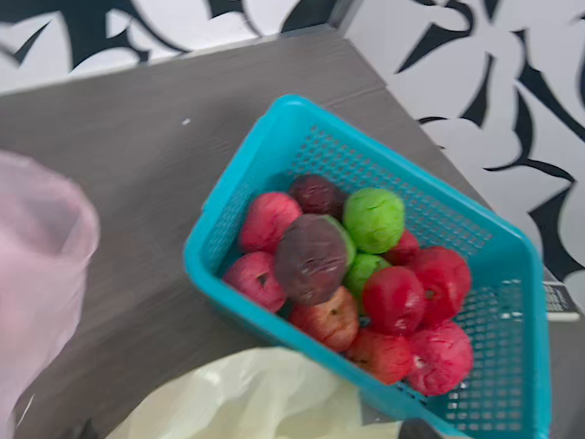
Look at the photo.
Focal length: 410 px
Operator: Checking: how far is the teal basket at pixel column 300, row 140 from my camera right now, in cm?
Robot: Depth: 50.3 cm.
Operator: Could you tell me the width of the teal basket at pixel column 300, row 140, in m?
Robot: About 0.357 m.
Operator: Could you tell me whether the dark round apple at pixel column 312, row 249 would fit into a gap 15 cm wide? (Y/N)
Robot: Y
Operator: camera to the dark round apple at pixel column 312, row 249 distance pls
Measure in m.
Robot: About 0.368 m from the camera.
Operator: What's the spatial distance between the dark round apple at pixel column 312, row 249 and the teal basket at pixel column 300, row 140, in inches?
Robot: ~7.0 in
